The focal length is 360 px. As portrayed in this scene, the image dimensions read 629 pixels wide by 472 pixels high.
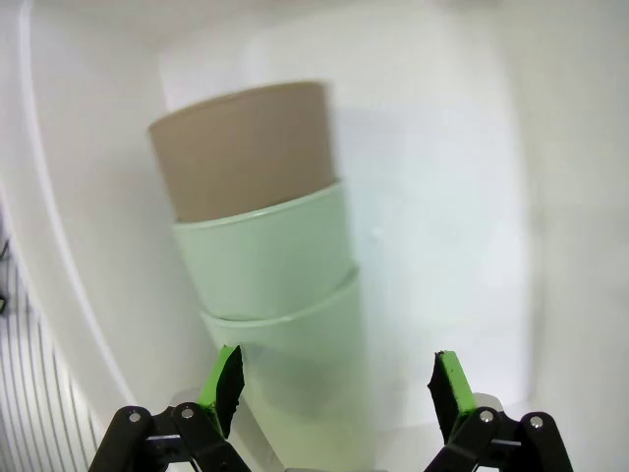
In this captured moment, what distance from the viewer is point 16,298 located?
32.4 centimetres

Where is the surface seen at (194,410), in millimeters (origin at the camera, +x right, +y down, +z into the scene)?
(-35, 47, 92)

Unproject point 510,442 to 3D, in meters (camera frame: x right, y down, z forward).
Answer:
(0.055, 0.055, 0.078)

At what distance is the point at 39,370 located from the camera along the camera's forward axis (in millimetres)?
305

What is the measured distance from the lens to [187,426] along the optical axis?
3.38 inches

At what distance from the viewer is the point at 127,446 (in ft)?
0.239

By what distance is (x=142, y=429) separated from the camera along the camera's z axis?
0.262 ft

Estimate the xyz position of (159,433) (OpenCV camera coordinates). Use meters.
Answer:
(-0.043, 0.052, 0.083)

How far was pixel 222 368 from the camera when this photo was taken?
0.385 ft

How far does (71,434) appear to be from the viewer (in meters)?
0.289

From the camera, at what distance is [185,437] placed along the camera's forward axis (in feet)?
0.269

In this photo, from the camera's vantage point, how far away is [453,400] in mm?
100
